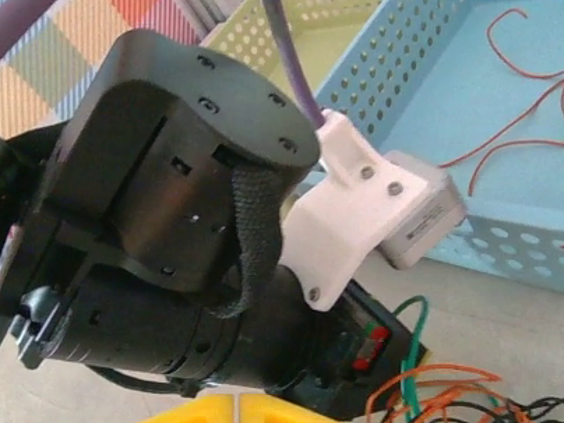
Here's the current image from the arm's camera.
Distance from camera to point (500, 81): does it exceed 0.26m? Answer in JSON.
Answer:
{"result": true}
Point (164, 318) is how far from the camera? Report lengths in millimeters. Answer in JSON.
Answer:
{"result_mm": 181}
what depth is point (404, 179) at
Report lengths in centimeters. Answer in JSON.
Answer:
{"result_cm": 21.5}
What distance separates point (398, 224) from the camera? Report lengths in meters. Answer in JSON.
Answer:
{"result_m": 0.216}
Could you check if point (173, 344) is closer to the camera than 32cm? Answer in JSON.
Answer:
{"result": true}
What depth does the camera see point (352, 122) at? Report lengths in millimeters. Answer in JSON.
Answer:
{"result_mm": 428}
